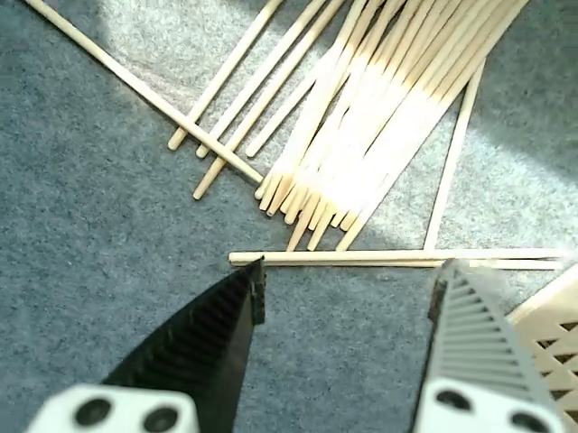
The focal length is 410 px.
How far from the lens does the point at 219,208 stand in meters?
0.244

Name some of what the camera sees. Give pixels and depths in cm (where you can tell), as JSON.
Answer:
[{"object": "single chopstick", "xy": [387, 257], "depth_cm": 23.8}, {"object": "basket", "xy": [553, 319]}]

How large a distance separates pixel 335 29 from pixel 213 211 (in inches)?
4.97

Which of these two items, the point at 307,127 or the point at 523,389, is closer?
the point at 523,389

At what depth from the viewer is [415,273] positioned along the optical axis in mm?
241

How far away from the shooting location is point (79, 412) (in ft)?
0.232

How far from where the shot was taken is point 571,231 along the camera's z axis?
232 millimetres

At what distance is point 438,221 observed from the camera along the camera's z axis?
0.777ft

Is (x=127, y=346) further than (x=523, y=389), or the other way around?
(x=127, y=346)

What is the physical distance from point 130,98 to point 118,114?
0.038 feet

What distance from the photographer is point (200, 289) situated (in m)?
0.251

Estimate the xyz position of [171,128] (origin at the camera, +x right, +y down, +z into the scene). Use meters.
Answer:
(-0.070, -0.050, 0.242)

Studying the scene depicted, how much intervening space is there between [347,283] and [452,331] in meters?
0.151

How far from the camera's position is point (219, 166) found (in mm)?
239

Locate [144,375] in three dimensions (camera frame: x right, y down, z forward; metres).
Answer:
(-0.029, 0.033, 0.082)

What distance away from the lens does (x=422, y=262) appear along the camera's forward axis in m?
0.238

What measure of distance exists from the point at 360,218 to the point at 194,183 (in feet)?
0.330

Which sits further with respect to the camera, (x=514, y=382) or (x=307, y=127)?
(x=307, y=127)
